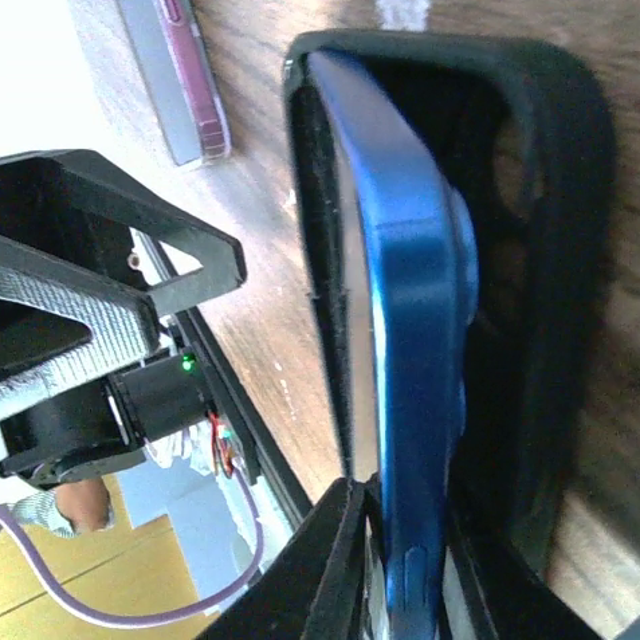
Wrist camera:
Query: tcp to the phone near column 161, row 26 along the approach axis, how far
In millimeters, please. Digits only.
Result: 120
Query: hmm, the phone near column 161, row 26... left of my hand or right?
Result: left
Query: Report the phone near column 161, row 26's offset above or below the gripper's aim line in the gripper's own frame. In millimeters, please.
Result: up by 86
